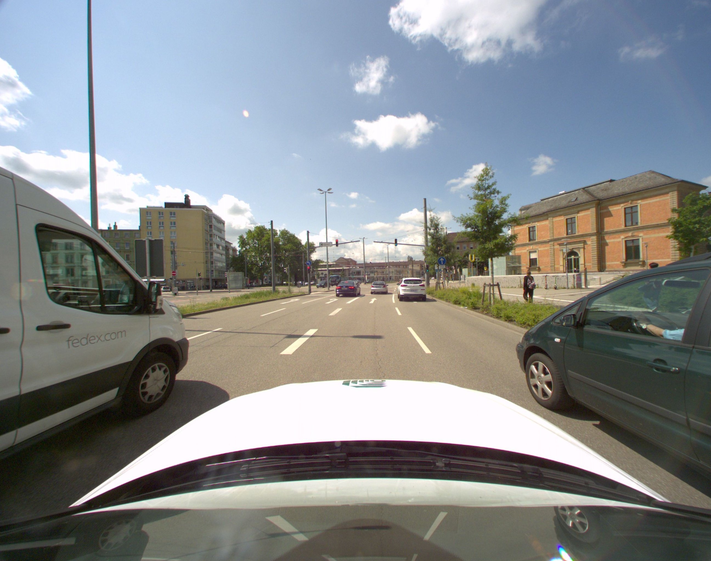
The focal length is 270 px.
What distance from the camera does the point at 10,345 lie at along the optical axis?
185cm

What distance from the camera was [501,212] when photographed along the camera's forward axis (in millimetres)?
10811

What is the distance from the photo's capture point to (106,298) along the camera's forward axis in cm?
269

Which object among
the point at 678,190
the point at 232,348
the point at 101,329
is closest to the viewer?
the point at 101,329

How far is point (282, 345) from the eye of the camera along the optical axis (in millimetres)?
6235

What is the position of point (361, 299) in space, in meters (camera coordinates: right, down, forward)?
(0.09, 1.59, 20.74)

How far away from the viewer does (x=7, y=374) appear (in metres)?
1.82

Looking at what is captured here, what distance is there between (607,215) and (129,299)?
4829 centimetres

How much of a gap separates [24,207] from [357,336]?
6.18 m

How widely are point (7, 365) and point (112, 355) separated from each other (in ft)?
2.63

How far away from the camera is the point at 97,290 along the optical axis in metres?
2.57

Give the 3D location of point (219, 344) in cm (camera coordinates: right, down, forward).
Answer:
(-343, 157, 646)

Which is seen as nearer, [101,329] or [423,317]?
[101,329]

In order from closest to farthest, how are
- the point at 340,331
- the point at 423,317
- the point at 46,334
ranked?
the point at 46,334, the point at 340,331, the point at 423,317

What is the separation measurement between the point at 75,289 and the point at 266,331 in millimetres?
5901

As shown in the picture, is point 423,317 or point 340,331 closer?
point 340,331

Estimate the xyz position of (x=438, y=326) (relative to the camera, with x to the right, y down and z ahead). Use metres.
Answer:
(2.50, 1.52, 8.52)

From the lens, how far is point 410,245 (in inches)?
1233

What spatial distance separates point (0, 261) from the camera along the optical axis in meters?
1.79

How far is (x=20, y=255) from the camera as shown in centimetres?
186

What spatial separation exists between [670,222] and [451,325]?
13626 millimetres

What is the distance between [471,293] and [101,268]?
48.2 feet

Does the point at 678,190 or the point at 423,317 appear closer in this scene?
the point at 423,317
